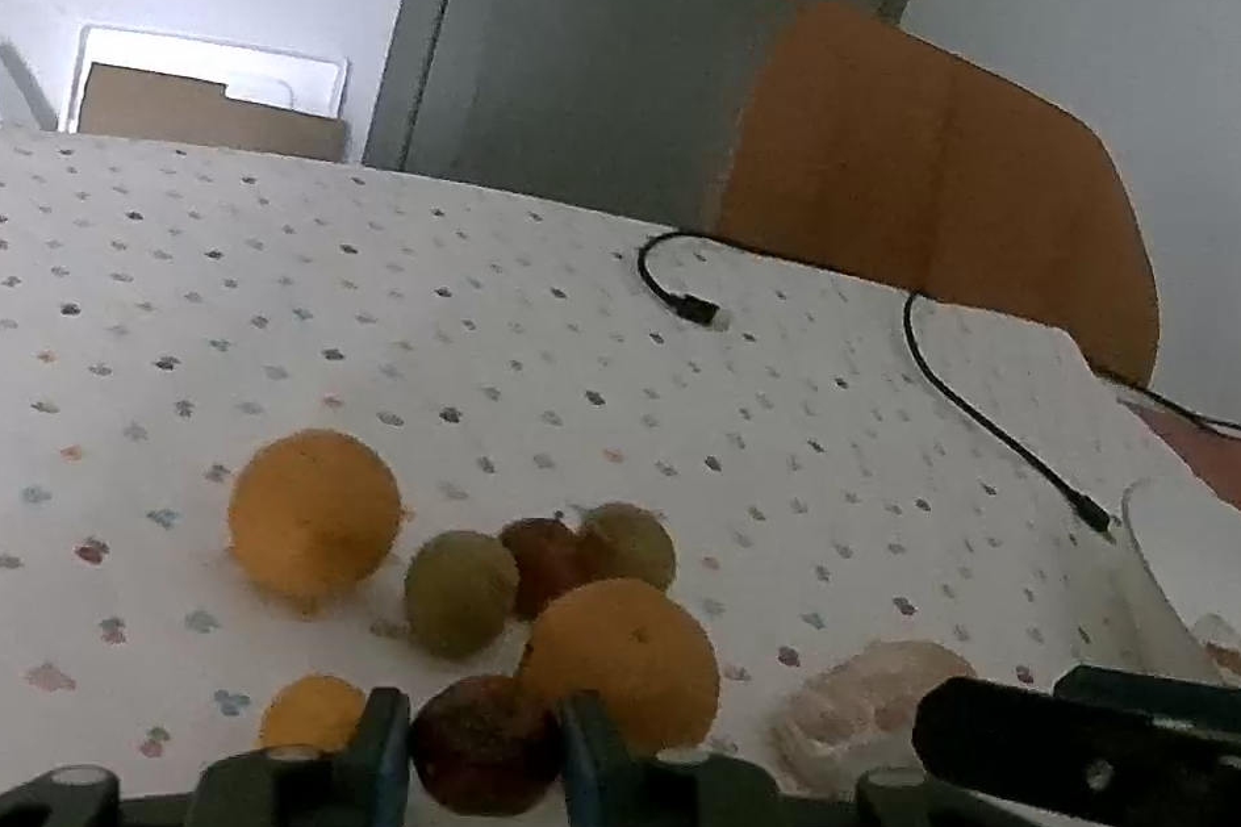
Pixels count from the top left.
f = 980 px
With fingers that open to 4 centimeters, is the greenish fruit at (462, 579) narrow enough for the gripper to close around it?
yep

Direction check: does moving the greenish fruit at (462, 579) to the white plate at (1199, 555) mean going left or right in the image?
right

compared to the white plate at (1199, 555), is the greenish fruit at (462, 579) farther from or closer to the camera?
closer

